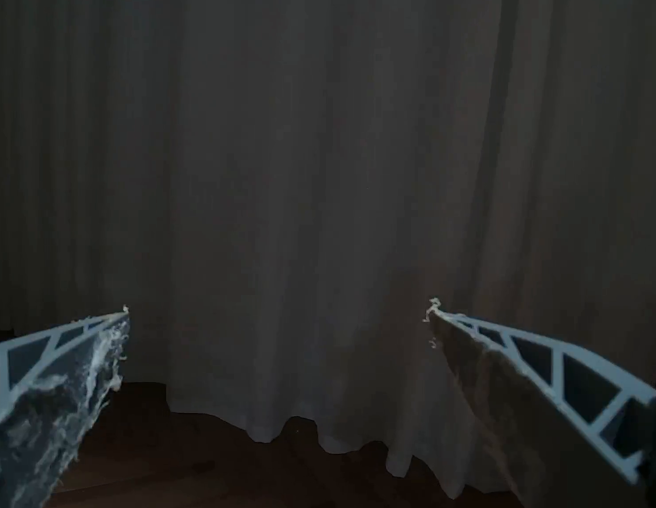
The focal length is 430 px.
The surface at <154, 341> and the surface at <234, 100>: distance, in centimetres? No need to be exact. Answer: Approx. 71 cm
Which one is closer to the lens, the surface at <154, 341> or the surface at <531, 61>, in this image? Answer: The surface at <531, 61>
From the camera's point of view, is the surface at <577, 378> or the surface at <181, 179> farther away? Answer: The surface at <181, 179>
